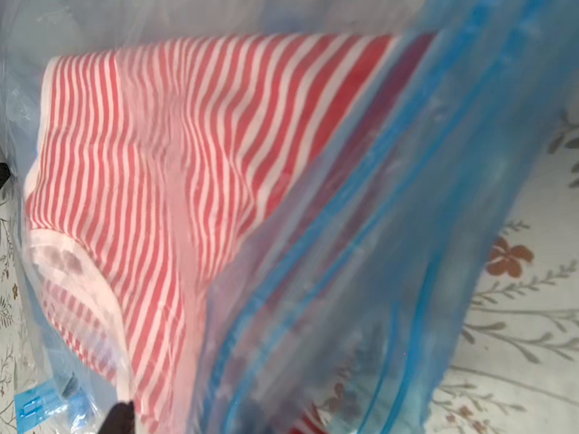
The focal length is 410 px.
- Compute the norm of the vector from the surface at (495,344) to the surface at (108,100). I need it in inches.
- 8.5 in.
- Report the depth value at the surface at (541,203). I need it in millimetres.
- 167 mm.
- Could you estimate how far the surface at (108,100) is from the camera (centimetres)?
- 22.9 cm.
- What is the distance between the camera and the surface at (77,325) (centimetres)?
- 25.5 cm.
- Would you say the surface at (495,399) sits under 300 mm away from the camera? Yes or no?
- Yes.
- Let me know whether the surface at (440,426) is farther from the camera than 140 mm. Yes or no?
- Yes.
